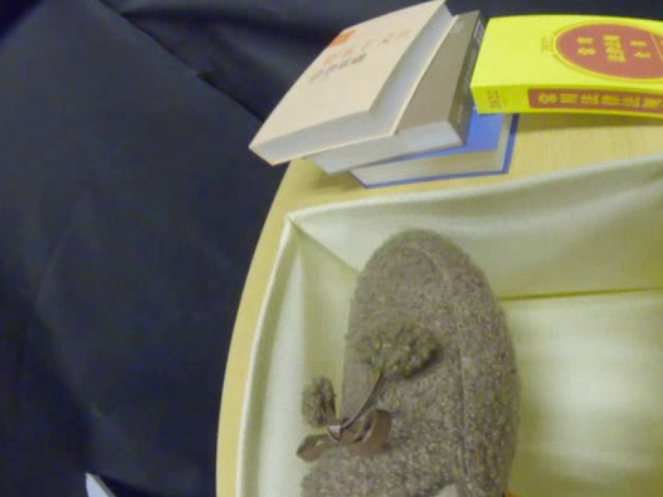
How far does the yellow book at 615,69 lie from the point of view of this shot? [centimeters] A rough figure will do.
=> 27 cm.
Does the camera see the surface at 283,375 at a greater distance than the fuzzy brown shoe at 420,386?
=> Yes.
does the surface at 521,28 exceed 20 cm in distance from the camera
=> Yes.
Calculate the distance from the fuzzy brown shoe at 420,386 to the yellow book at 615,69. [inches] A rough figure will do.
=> 14 in.
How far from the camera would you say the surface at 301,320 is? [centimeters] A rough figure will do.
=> 22 cm.
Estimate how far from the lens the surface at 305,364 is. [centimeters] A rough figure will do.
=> 21 cm.
